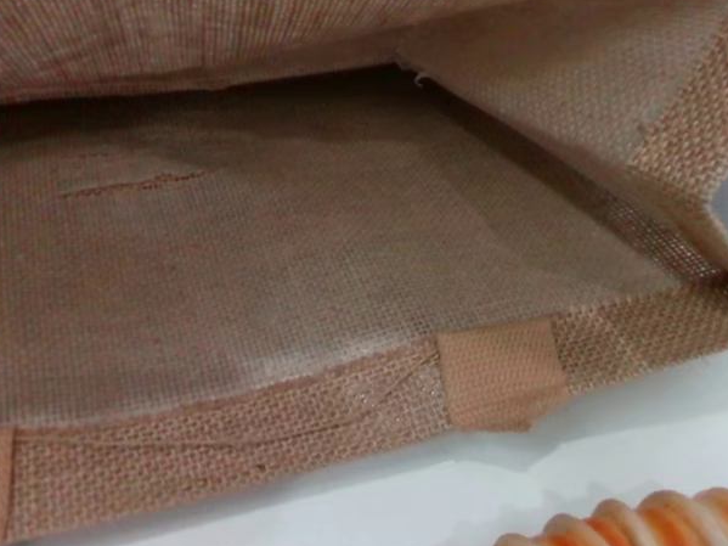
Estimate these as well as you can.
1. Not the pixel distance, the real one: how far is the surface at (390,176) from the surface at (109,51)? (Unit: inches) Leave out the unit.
4.1
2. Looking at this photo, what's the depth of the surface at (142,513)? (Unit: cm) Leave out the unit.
18.5
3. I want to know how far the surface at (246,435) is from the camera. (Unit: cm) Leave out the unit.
20.0
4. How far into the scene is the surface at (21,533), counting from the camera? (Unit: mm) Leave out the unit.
176
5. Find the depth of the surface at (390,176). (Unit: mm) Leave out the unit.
278
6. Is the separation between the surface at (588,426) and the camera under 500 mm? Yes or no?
yes
